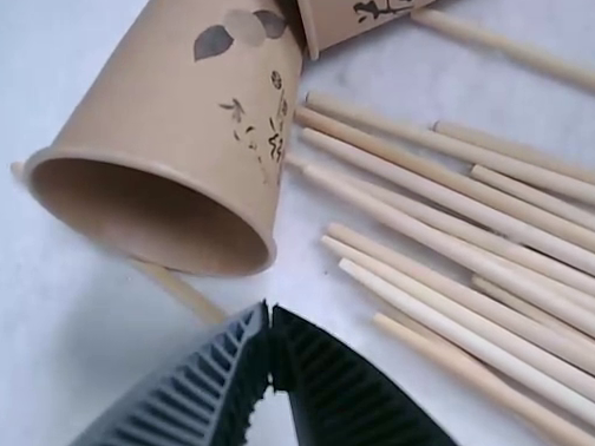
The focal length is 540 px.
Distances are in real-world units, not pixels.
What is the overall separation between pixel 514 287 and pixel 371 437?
0.073 meters

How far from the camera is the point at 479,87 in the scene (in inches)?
6.56

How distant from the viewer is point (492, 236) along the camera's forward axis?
0.152 meters

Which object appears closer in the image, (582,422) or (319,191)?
(582,422)

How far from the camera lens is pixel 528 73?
0.164 m

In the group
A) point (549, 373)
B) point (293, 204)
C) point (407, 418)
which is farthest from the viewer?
point (293, 204)

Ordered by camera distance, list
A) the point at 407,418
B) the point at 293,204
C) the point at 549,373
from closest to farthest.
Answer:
1. the point at 407,418
2. the point at 549,373
3. the point at 293,204

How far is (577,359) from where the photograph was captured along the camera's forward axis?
5.41 inches

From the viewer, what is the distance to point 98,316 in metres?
0.177

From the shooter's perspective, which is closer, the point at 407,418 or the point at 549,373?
the point at 407,418

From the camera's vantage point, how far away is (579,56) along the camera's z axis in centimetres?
16.2

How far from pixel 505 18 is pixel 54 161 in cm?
14.1

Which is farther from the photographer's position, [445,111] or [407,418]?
[445,111]

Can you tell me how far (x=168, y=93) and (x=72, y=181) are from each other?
0.153ft

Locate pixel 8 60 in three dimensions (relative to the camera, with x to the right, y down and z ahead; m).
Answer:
(-0.118, -0.067, 0.218)

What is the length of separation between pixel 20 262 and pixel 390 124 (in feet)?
0.448

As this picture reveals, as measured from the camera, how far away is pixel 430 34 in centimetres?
17.5

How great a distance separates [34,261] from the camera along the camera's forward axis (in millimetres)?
188

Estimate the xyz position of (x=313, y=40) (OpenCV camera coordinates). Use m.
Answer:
(0.005, -0.052, 0.152)

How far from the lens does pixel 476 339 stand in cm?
14.3

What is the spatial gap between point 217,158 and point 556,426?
0.105m

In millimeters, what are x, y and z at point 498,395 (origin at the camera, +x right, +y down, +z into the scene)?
(51, 44, 140)

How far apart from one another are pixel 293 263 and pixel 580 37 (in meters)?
0.110
